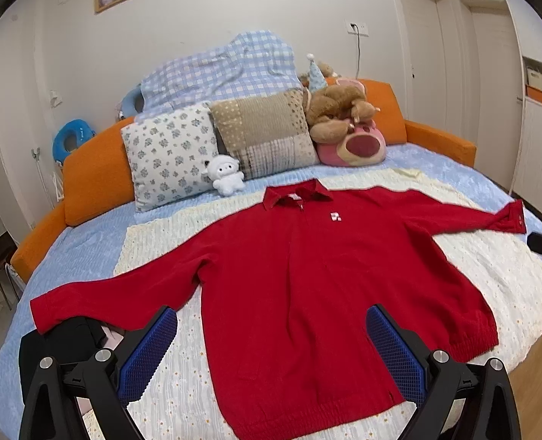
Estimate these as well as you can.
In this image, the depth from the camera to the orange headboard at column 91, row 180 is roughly 87.7 centimetres.
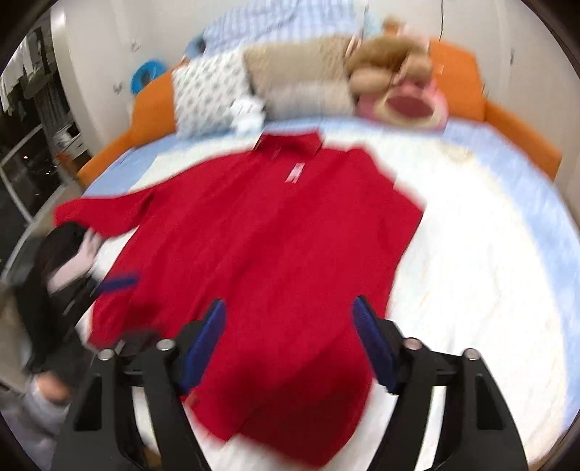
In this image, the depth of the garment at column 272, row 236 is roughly 33.1 centimetres.
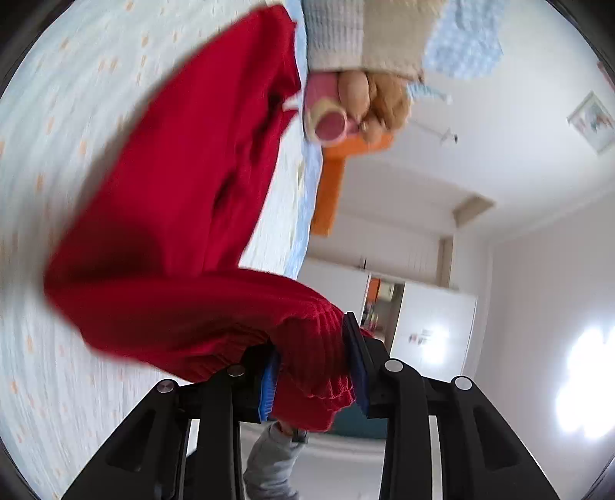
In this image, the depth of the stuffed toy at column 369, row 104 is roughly 61.7 centimetres.
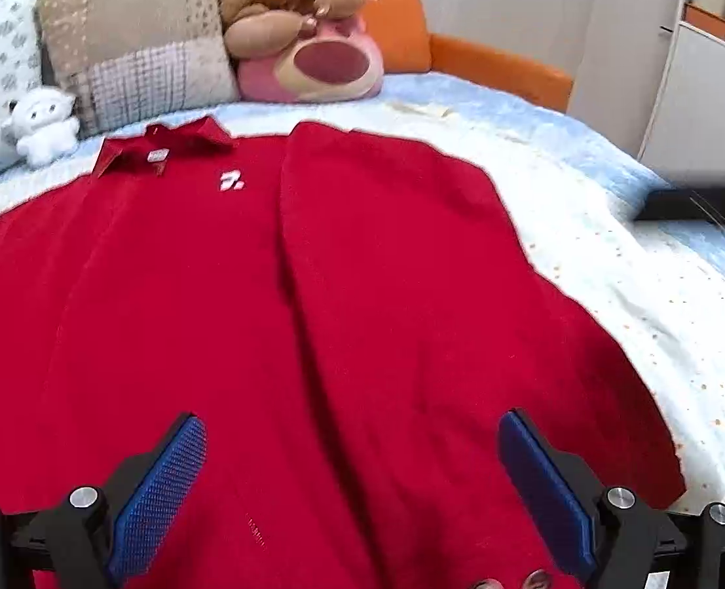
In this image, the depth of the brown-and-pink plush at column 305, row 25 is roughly 66.3 centimetres.
